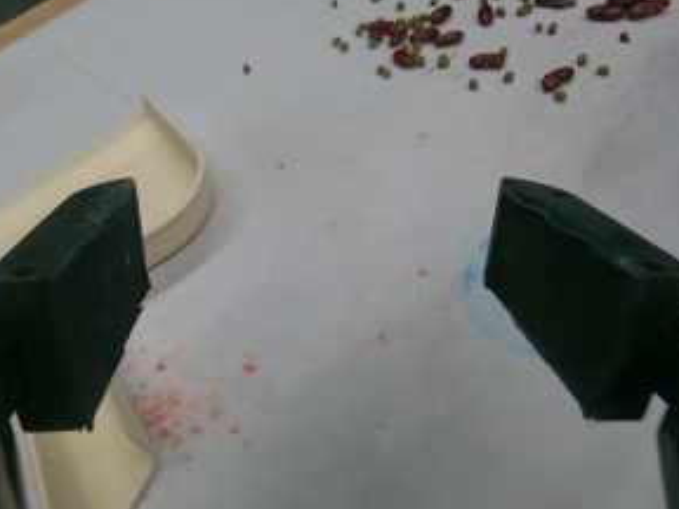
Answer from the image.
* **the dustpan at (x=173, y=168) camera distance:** 0.24 metres
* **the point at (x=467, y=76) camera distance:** 0.25 metres
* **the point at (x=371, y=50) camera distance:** 0.27 metres
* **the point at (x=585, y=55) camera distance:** 0.24 metres
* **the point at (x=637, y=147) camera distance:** 0.20 metres
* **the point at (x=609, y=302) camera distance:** 0.08 metres
